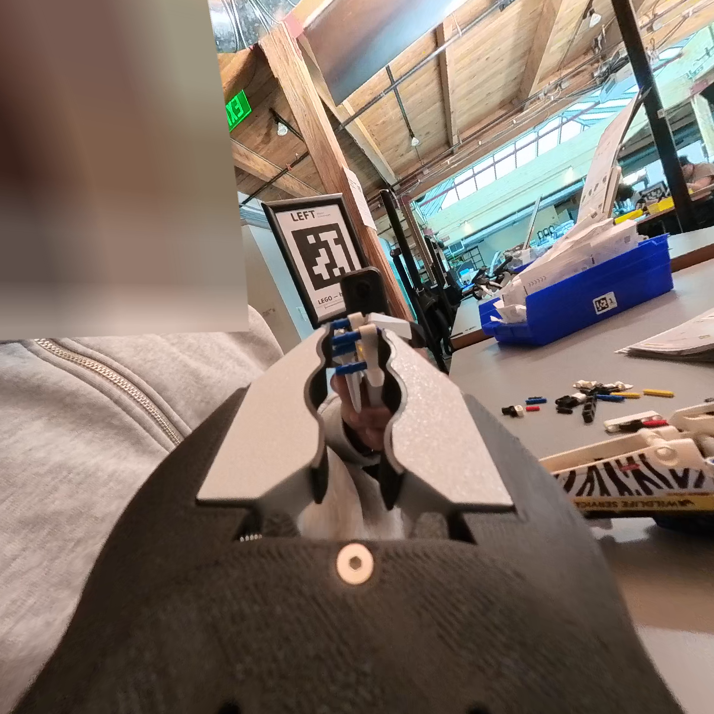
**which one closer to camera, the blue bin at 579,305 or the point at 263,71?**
The blue bin at 579,305.

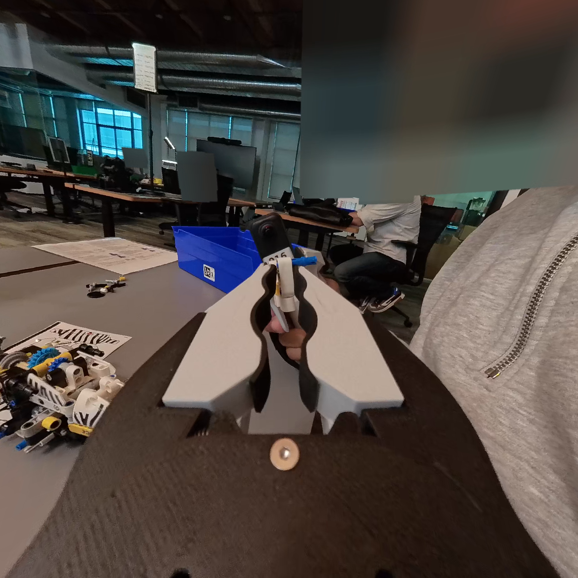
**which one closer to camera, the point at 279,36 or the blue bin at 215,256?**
The blue bin at 215,256.

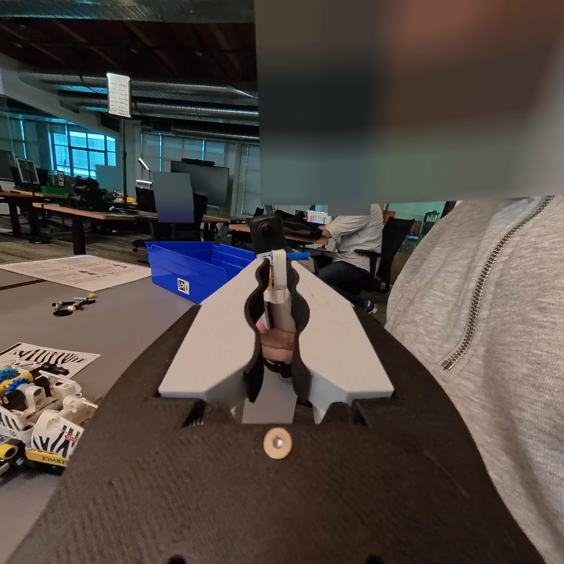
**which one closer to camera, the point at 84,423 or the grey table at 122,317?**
The point at 84,423.

